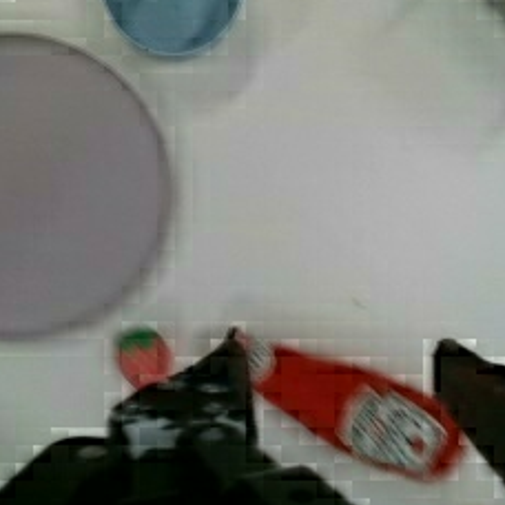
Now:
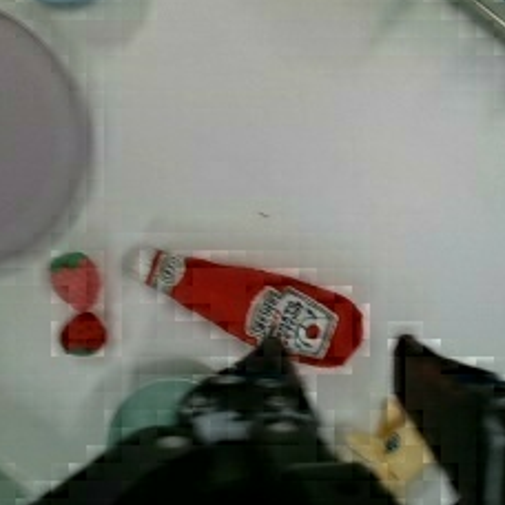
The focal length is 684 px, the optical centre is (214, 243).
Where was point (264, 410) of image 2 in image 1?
on the gripper
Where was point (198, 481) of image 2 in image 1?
on the gripper
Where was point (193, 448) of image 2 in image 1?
on the gripper
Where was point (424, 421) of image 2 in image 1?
on the gripper
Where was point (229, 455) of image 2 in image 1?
on the gripper
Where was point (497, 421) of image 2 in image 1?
on the gripper
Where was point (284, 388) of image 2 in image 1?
on the gripper
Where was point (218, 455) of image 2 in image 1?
on the gripper
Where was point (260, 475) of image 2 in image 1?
on the gripper
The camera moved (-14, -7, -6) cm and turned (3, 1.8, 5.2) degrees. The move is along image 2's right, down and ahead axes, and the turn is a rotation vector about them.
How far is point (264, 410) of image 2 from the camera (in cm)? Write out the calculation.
In image 1: it moves with the camera, so can't triangulate
Estimated depth ≈ 12.0 cm
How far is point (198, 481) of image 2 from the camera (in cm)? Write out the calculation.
In image 1: it moves with the camera, so can't triangulate
Estimated depth ≈ 10.4 cm
